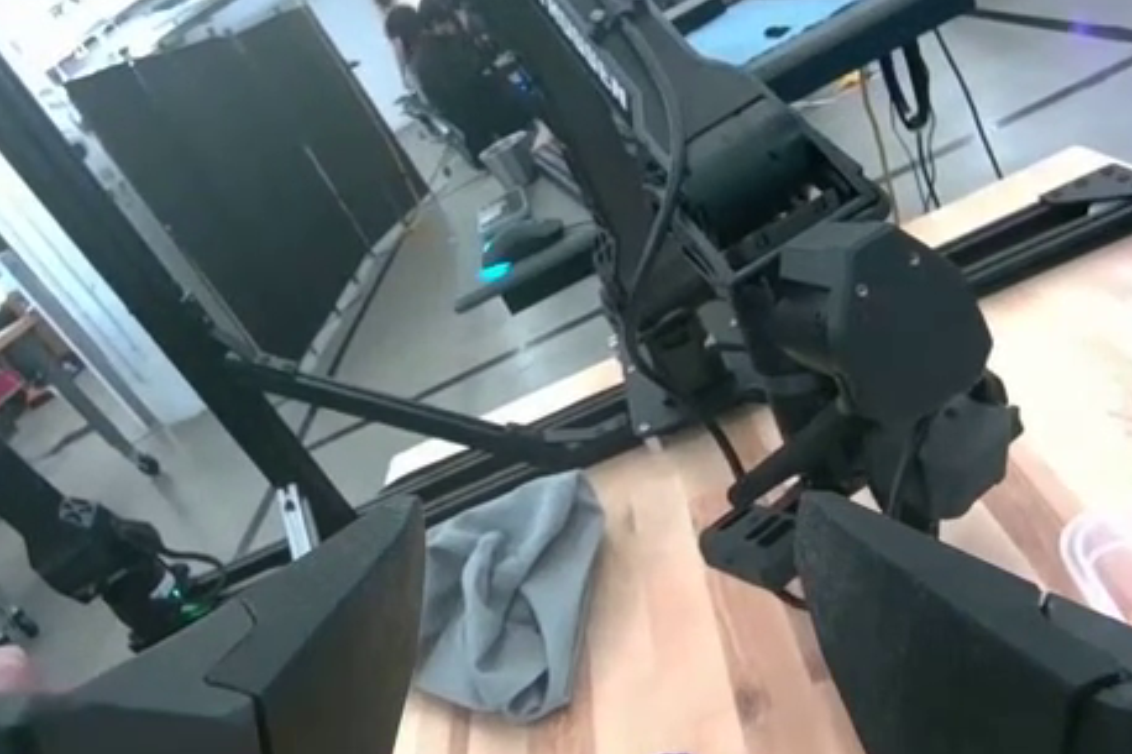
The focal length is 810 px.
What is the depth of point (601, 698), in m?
0.501
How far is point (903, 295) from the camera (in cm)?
30.4
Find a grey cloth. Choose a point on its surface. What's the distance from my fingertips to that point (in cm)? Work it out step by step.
Where the fingertips would meet: at (614, 522), depth ≈ 10.9 cm
Grey cloth: at (515, 552), depth ≈ 56.9 cm
Forward = object depth - fingertip depth = 56.9 - 10.9 = 46.0 cm
Right of the fingertips ≈ -2.5 cm
Down from the fingertips ≈ 9.9 cm
Distance = √(forward² + right² + down²) = √(46.0² + (-2.5)² + 9.9²) = 47.1 cm
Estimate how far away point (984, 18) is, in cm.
382.3
